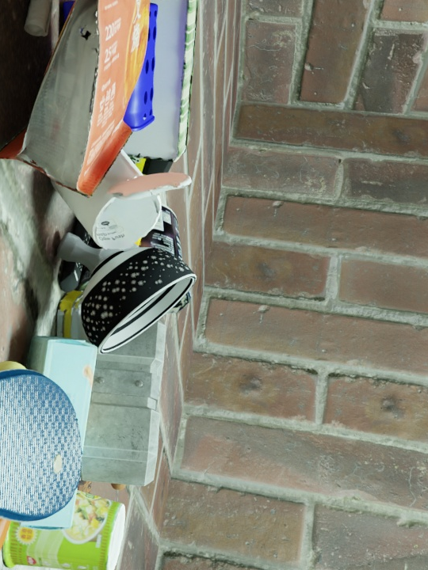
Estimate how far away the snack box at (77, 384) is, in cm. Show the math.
Opposite edges: (65, 339), (42, 528)
Physical size ≈ 18.2 cm
Size in the image = √((65 − 42)² + (528 − 339)²) = 190 px
Focal length ≈ 730 px
Distance from the camera = focal length × physical size ÷ size in the image = 730 × 18.2 ÷ 190 = 69.9 cm
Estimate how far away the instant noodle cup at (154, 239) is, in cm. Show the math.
Opposite edges: (78, 284), (177, 219)
Physical size ≈ 14.5 cm
Size in the image = √((177 − 78)² + (284 − 219)²) = 118 px
Distance from the camera = focal length × physical size ÷ size in the image = 730 × 14.5 ÷ 118 = 89.7 cm
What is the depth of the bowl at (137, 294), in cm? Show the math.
Opposite edges: (86, 339), (183, 261)
Physical size ≈ 12.2 cm
Size in the image = √((183 − 86)² + (339 − 261)²) = 124 px
Distance from the camera = focal length × physical size ÷ size in the image = 730 × 12.2 ÷ 124 = 71.8 cm
